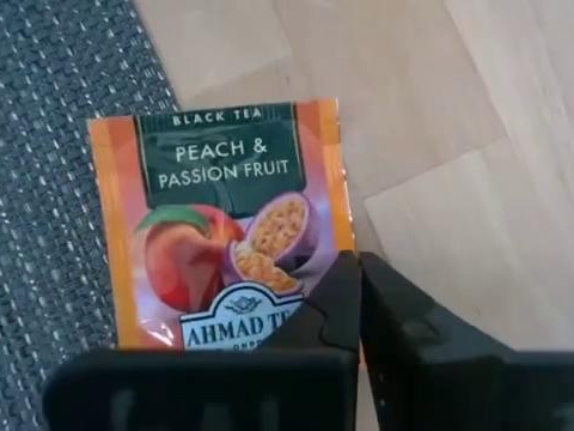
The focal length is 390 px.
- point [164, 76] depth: 11 centimeters
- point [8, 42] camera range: 11 centimeters
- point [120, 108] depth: 11 centimeters
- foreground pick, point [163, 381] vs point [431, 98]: Point [163, 381]
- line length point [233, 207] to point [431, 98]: 6 centimeters
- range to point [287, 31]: 11 centimeters
